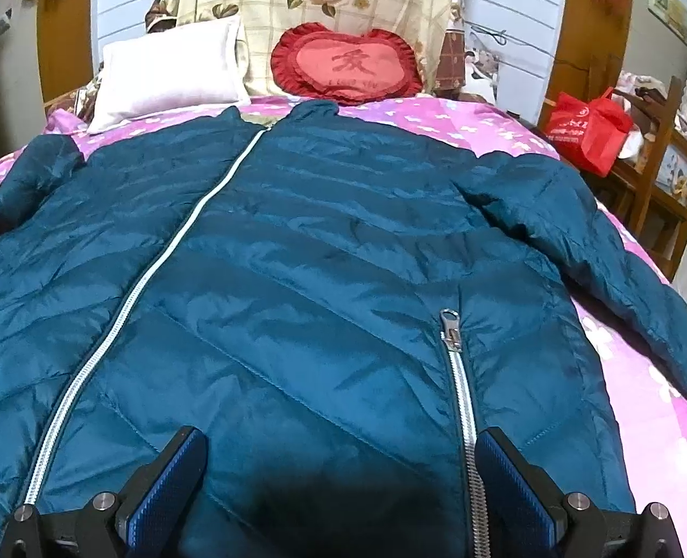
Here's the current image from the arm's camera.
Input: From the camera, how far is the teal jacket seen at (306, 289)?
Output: As far as I can tell, the teal jacket seen at (306, 289) is 16.4 centimetres from the camera.
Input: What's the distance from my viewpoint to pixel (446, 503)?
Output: In this image, the depth of pixel (446, 503) is roughly 9.4 centimetres.
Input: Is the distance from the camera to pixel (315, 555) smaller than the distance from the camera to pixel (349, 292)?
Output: Yes
